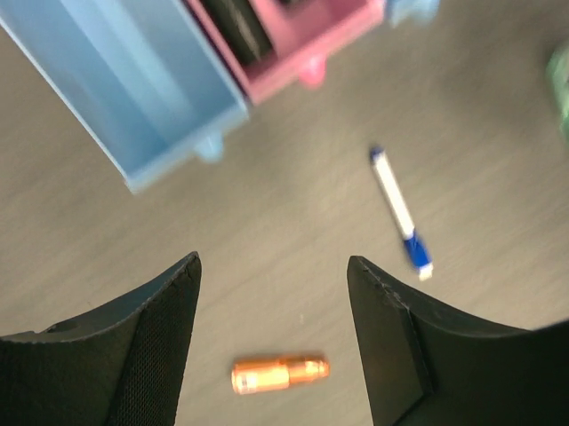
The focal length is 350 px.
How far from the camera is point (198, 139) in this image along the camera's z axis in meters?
0.17

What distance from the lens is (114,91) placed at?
0.21 m

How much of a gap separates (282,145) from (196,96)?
0.219 feet

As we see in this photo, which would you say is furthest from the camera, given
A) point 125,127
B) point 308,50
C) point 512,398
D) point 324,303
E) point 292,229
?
point 324,303

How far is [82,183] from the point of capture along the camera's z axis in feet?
0.81

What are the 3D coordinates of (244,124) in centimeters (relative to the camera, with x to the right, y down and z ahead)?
(-2.8, -6.3, 24.4)

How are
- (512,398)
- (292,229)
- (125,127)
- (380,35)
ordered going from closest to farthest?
(512,398) → (125,127) → (380,35) → (292,229)

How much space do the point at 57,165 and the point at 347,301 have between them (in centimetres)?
24.4

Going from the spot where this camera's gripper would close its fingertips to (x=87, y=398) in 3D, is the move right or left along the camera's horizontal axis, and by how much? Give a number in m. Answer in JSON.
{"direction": "left", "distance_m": 0.032}

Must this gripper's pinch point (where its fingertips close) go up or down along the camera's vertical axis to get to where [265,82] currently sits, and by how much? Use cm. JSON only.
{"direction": "up", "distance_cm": 8.1}

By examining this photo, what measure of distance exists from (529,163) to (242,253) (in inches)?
9.25

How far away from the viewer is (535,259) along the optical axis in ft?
0.98

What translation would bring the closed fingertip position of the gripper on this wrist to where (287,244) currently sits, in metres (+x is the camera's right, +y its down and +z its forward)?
(0.005, 0.005, 0.126)

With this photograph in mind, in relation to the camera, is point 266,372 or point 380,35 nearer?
point 380,35

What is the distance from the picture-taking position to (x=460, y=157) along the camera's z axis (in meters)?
0.26

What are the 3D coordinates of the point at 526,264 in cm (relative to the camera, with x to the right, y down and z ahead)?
(20.9, 4.3, 29.9)

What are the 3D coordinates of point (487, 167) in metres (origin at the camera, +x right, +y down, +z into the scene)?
(0.156, -0.037, 0.268)

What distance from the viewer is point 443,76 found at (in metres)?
0.24

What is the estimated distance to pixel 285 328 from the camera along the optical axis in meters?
0.30

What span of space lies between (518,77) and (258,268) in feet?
0.78

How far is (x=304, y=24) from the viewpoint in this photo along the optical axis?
22.3cm

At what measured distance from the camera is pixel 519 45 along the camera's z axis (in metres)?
0.24

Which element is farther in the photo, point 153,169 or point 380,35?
point 380,35

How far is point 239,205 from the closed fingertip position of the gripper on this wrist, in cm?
11.9

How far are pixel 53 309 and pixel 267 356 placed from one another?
0.589 feet

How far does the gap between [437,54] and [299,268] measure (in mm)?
186

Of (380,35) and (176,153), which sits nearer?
(176,153)
